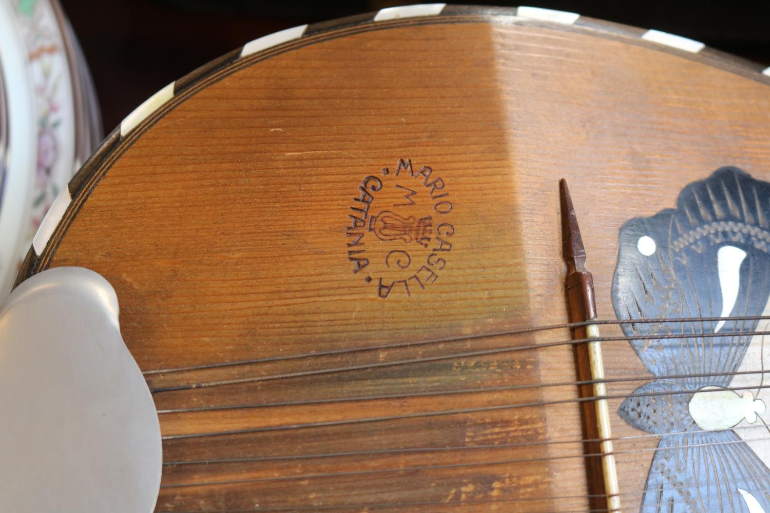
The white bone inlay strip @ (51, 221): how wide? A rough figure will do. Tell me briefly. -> Somewhere near 3 mm.
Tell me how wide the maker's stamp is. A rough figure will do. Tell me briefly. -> 21 mm
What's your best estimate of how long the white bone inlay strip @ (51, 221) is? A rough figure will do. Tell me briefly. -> Looks like 14 mm.
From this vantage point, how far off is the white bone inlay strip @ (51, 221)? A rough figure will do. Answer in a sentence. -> It's roughly 154 mm from the lens.
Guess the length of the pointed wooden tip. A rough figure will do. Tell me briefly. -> About 18 mm, I think.
